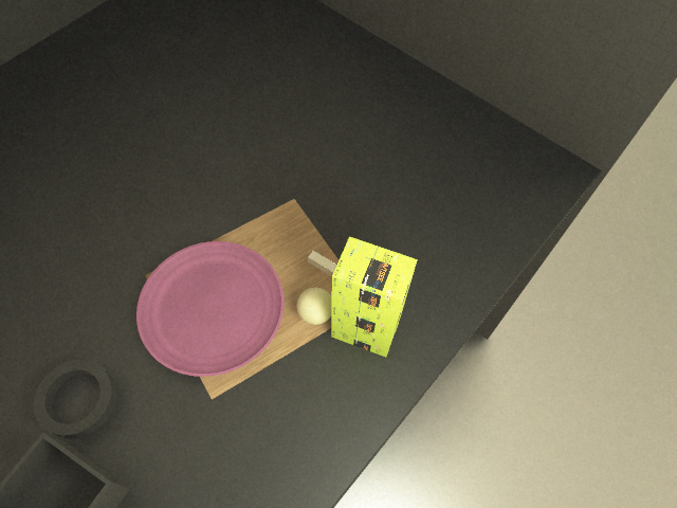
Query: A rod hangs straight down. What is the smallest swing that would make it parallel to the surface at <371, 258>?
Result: 90 degrees.
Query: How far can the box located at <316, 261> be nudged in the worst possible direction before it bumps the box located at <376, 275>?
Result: 0.05 m.
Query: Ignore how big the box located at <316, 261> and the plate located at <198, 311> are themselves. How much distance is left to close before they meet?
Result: 0.06 m.
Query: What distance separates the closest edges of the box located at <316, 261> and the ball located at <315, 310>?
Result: 0.04 m.
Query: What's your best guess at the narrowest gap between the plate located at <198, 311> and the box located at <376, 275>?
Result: 0.08 m.
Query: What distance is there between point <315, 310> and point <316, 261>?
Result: 0.10 m.
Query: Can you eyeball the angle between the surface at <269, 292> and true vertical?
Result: 72 degrees.
